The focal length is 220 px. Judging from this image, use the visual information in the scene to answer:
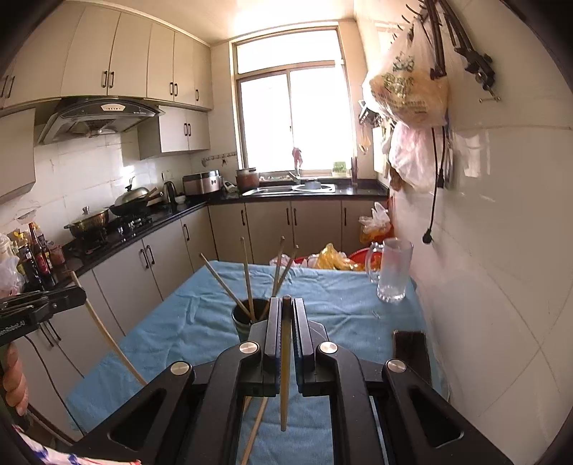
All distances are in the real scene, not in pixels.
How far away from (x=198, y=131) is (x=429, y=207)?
211.1 centimetres

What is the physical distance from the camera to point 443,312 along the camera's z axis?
50.8 centimetres

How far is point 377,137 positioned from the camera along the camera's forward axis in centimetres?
144.0

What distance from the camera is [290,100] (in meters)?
1.82

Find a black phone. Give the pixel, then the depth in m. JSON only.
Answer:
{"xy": [410, 352], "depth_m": 0.346}

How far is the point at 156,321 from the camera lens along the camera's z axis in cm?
49.6

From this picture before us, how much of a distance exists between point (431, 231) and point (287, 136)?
179.3 centimetres

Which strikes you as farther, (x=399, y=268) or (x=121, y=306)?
(x=121, y=306)

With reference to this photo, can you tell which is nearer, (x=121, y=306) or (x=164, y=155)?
(x=121, y=306)

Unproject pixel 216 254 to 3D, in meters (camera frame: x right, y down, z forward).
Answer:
(-0.609, 0.064, 1.963)

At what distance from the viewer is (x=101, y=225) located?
3.198 ft

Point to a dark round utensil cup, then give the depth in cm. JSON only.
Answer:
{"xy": [241, 318], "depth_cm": 39.5}

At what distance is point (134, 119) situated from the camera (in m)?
1.09

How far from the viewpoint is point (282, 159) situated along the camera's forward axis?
2.11 m

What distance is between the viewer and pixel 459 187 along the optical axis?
1.404 ft

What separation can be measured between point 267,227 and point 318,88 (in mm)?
1458

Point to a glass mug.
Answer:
(393,272)

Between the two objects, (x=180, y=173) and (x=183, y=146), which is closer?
(x=183, y=146)

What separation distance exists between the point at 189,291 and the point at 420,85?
0.88 meters

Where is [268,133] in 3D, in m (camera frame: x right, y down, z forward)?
(-0.150, -1.165, 2.037)
